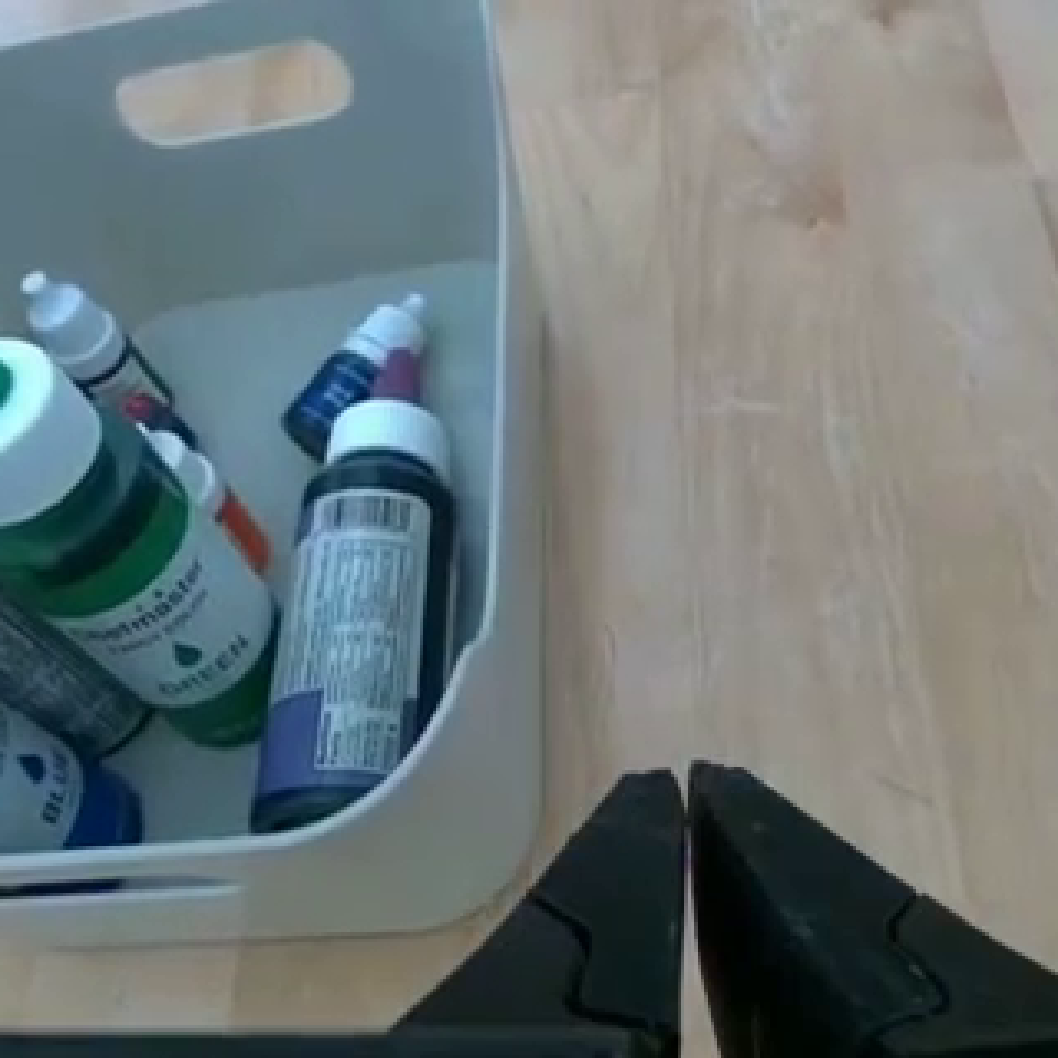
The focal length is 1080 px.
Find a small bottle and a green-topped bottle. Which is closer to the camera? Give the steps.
Small bottle: pixel (362, 659), depth ~ 19.8 cm
Green-topped bottle: pixel (41, 467), depth ~ 16.3 cm
Depths: 16.3 < 19.8
Answer: green-topped bottle
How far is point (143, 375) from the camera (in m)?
0.263
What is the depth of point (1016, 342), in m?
0.250
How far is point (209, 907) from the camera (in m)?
0.177
